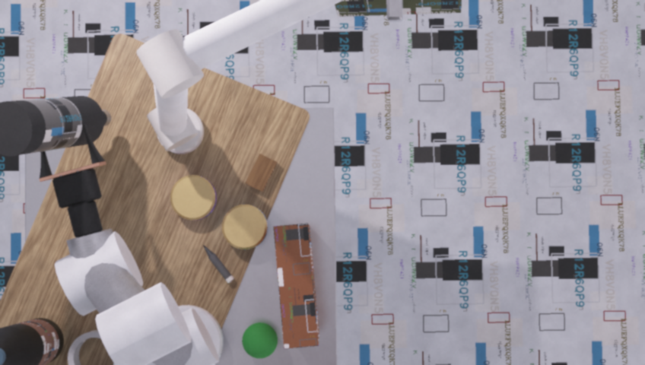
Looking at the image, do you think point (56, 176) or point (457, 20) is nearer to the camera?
point (56, 176)

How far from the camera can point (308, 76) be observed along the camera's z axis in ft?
9.406

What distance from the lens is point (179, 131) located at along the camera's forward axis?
200.7 cm

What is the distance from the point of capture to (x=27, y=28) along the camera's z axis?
2.873 meters

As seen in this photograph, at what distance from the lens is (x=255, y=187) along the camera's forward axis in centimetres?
217.5

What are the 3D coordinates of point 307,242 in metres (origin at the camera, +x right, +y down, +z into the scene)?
(-0.024, 0.100, 1.900)

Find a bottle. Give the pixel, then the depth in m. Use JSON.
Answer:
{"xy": [49, 124], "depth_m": 1.872}

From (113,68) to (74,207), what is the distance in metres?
0.356

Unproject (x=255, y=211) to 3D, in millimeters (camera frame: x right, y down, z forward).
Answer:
(-126, 55, 2158)

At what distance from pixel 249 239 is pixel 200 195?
0.125m

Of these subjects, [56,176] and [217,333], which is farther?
[217,333]

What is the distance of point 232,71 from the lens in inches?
112.90

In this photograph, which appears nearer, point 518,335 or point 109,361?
point 109,361

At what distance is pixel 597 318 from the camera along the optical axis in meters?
2.836

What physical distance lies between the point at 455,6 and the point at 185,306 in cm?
74.3

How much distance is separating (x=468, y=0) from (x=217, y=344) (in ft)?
3.911

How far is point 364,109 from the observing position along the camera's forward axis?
2.863 metres

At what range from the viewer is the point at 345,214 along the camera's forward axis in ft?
9.348
